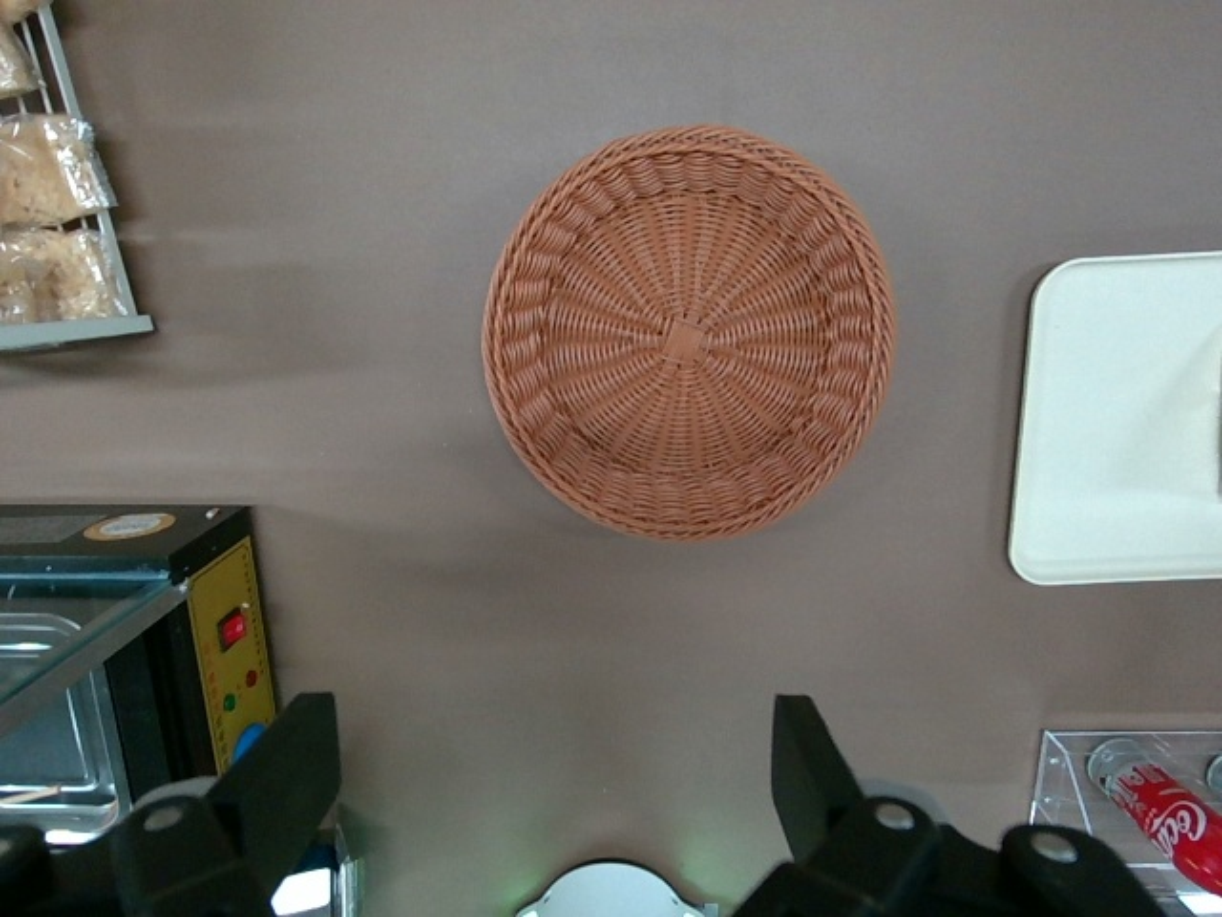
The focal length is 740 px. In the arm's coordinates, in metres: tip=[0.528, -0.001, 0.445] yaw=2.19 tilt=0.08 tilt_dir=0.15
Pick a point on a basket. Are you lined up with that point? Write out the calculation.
Basket: pixel (690, 319)
Spot straight below the gripper: (615, 407)
Offset right in the picture ≈ 0.058 m
Offset up in the picture ≈ 0.067 m
Picture right, in the arm's axes = (cos(yaw), sin(yaw)) = (cos(2.19), sin(2.19)) = (-0.580, 0.814)
Picture up, in the arm's axes = (-sin(yaw), cos(yaw)) = (-0.814, -0.580)
Move = offset right × picture right + offset up × picture up = 0.058 × (-0.580, 0.814) + 0.067 × (-0.814, -0.580) = (-0.088, 0.008) m
New position = tip + move = (0.528, -0.001) + (-0.088, 0.008) = (0.440, 0.007) m
Distance to move = √((-0.088)² + 0.008²) = 0.088 m
Lined up (within 0.02 m)? 0.088 ≥ 0.02, so no
